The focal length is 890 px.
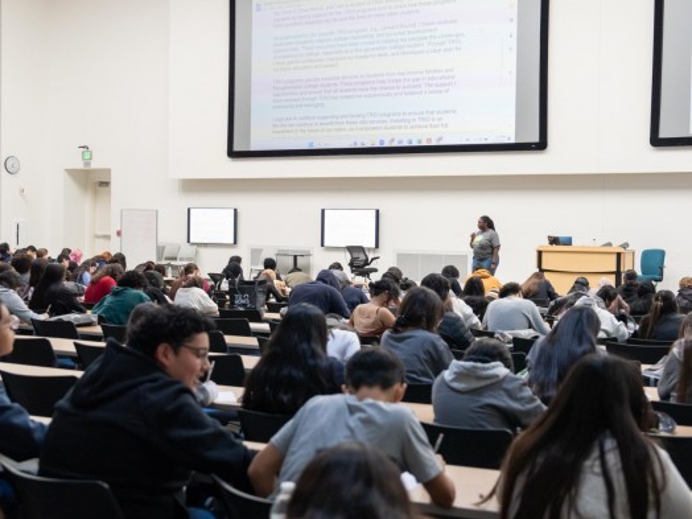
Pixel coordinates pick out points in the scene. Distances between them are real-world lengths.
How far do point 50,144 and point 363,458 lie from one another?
1835cm

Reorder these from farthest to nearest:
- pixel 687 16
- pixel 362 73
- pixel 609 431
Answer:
pixel 362 73 > pixel 687 16 > pixel 609 431

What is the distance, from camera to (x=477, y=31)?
1345cm

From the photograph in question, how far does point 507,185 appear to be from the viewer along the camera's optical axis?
13.9m

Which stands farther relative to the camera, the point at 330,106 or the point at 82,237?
the point at 82,237

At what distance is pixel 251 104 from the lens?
51.4ft

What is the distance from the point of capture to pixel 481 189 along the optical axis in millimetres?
14101

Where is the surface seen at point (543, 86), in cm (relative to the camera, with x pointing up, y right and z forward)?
(255, 291, 1295)

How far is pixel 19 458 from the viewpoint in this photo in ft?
10.2

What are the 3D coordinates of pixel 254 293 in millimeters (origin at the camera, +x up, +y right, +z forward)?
(-390, -1041, 10156)

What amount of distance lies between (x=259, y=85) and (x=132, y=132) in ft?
11.0

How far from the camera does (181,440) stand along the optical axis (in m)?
2.52

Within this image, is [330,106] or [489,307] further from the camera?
[330,106]

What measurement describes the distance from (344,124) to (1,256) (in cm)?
571

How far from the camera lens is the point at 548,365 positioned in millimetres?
3967

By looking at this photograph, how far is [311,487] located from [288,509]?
4cm

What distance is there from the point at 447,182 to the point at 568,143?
224 cm

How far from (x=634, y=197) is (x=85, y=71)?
1116 cm

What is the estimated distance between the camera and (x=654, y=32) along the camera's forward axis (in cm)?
1222

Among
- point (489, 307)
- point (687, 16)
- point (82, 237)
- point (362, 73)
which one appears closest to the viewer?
point (489, 307)

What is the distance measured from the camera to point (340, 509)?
119 centimetres

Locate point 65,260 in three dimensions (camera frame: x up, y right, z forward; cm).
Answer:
(-2, -382, 1226)

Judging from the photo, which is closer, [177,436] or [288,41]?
[177,436]
